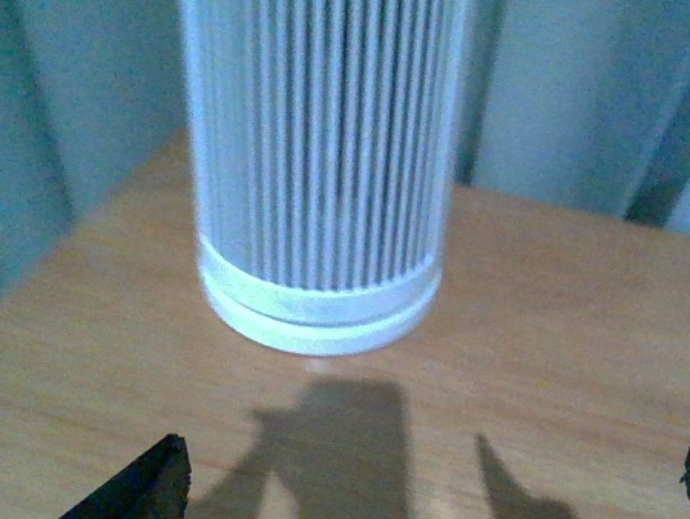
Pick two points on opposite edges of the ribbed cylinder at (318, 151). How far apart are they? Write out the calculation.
Actual span ≈ 10.3 cm
Endpoints: (193, 151), (454, 151)
Span in pixels = 454 − 193 = 261 px
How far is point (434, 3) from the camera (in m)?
0.20
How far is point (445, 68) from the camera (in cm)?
21.7
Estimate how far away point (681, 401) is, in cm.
27.3
